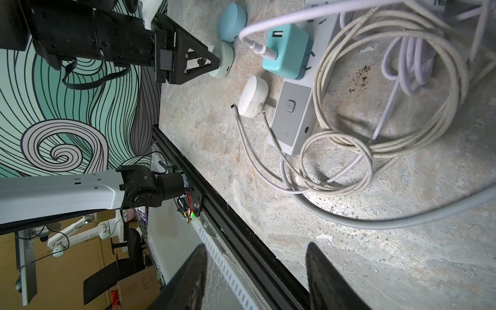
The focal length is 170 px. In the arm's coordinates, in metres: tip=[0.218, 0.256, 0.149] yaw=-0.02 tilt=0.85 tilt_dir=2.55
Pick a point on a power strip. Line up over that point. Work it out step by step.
Power strip: pixel (293, 122)
Where the gripper would land: (340, 197)
Offset right in the image ≈ -0.047 m
Offset up in the image ≈ 0.081 m
Image right, in the arm's axes = (cos(yaw), sin(yaw)) = (cos(-0.02), sin(-0.02)) = (1.000, -0.020)
Image up, in the arm's axes = (-sin(yaw), cos(yaw)) = (0.020, 1.000)
Move = offset right · image right + offset up · image up = -0.047 · (1.000, -0.020) + 0.081 · (0.020, 1.000) = (-0.045, 0.082) m
New position = tip + move = (0.218, 0.256) + (-0.045, 0.082) = (0.173, 0.338) m
Distance to move = √((-0.045)² + 0.082²) = 0.094 m
Already lined up (within 0.02 m)? 0.094 ≥ 0.02, so no
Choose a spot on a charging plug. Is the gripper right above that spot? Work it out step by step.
Charging plug: pixel (288, 39)
Where the gripper would land: (340, 197)
Offset right in the image ≈ -0.027 m
Offset up in the image ≈ 0.145 m
Image right, in the arm's axes = (cos(yaw), sin(yaw)) = (cos(-0.02), sin(-0.02)) = (1.000, -0.020)
Image up, in the arm's axes = (-sin(yaw), cos(yaw)) = (0.020, 1.000)
Move = offset right · image right + offset up · image up = -0.027 · (1.000, -0.020) + 0.145 · (0.020, 1.000) = (-0.024, 0.146) m
New position = tip + move = (0.218, 0.256) + (-0.024, 0.146) = (0.194, 0.402) m
Distance to move = √((-0.024)² + 0.146²) = 0.148 m
Lined up (within 0.02 m)? 0.148 ≥ 0.02, so no
